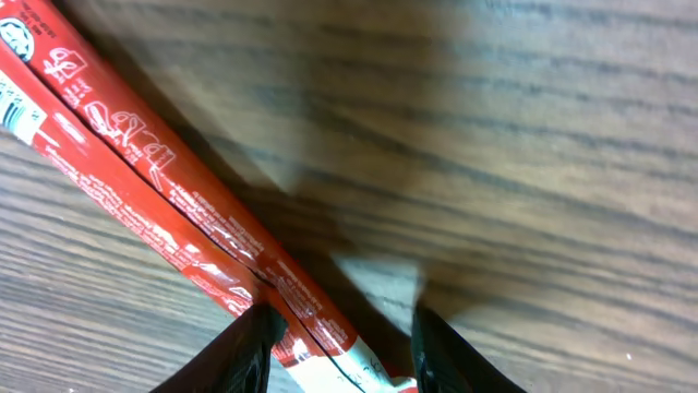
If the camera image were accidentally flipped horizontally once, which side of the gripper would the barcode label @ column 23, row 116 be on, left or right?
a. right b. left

a.

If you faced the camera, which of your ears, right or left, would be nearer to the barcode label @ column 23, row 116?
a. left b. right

b.

